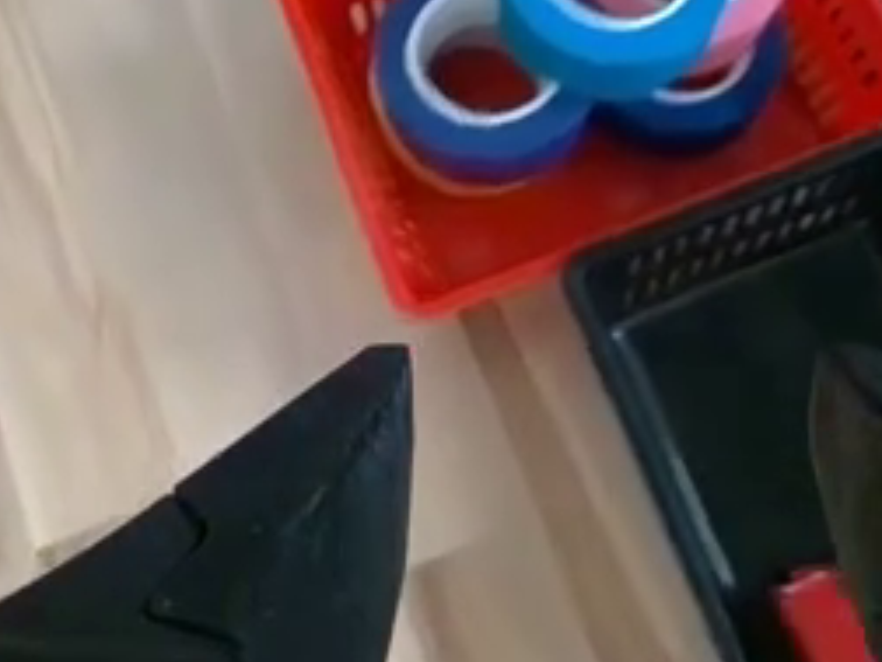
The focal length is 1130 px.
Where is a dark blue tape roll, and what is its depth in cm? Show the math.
Position in the image: (684, 120)
Endpoints: (629, 142), (784, 69)
Size in pixels = sqrt((784 - 629)^2 + (142 - 69)^2) = 171 px
Real size ≈ 5.1 cm
Distance = focal length * real size / size in pixels = 1130 * 5.1 / 171 = 33.7 cm
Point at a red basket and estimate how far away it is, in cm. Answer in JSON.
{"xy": [467, 246], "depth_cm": 34.0}
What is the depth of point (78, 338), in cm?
33.4
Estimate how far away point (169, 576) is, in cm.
6.2
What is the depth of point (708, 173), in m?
0.348
